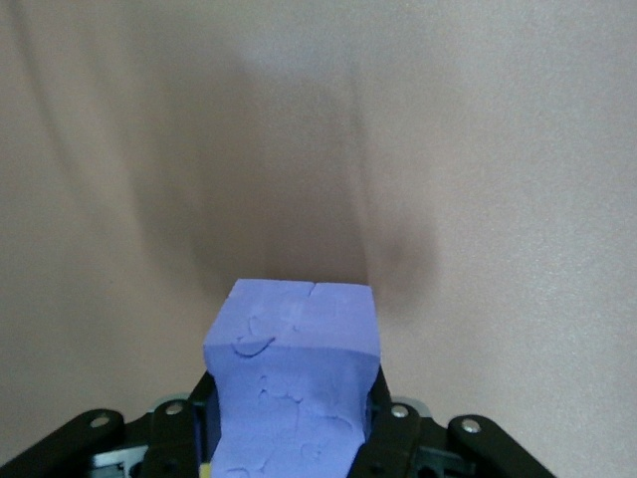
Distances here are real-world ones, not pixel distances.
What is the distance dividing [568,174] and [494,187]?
28 mm

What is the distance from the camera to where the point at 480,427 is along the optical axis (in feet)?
0.343

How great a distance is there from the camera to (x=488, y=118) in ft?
0.513

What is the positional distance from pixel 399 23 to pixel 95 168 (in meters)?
0.175

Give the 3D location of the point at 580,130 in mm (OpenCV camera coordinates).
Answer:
(101, -44, 148)

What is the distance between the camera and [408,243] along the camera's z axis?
17.6 cm

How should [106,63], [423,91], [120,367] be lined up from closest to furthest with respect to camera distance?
[423,91], [106,63], [120,367]

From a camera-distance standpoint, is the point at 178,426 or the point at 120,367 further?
the point at 120,367

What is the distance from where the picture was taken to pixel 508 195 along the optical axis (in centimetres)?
16.0

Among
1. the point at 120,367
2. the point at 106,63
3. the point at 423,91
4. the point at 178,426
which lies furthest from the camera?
the point at 120,367

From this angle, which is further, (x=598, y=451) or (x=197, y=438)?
(x=598, y=451)

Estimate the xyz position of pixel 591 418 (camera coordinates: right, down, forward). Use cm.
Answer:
(12.0, 7.8, 16.9)

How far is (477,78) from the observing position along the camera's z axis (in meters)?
0.154

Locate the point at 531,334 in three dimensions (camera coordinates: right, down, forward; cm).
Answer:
(9.3, 4.0, 16.9)

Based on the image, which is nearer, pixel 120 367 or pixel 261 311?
pixel 261 311

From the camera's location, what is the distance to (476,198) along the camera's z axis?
0.164 meters

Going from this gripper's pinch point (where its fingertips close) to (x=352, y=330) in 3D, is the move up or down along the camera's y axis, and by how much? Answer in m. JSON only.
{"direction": "up", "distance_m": 0.032}

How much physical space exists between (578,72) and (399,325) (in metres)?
0.126

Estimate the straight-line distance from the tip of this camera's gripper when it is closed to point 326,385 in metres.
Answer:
0.044

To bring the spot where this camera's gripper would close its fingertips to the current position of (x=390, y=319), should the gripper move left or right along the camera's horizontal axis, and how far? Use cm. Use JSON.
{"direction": "right", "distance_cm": 4.3}

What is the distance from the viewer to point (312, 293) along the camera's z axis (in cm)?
15.5

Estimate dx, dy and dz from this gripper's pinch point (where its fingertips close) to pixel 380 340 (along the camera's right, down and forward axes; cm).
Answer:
(3.9, -1.5, 2.5)

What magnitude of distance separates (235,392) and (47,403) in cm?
21.8

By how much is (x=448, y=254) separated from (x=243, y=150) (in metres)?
0.108

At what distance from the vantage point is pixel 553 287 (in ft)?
0.533

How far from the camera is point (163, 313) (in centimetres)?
22.1

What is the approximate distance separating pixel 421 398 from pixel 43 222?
0.239 meters
